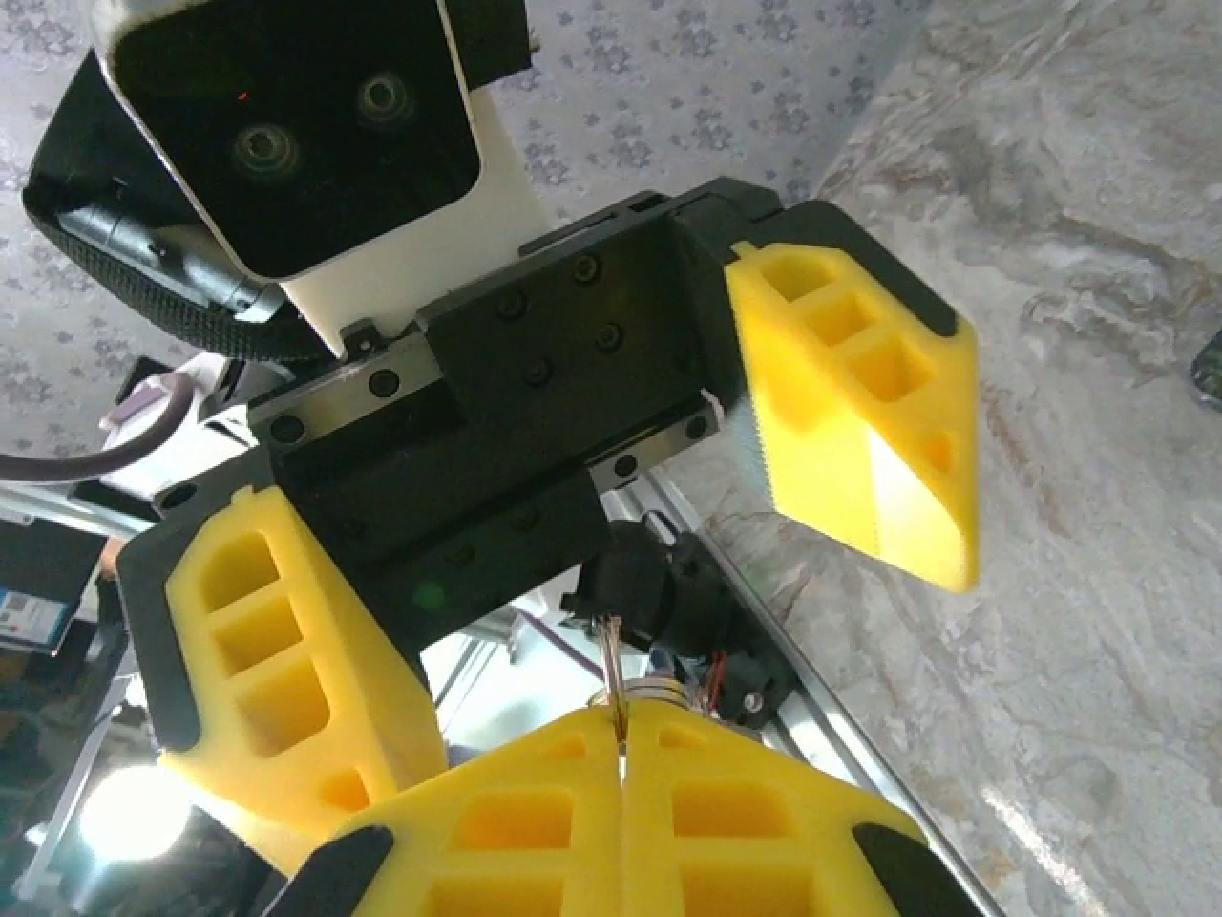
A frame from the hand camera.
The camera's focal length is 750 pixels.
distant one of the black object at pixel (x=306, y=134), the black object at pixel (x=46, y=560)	The black object at pixel (x=46, y=560).
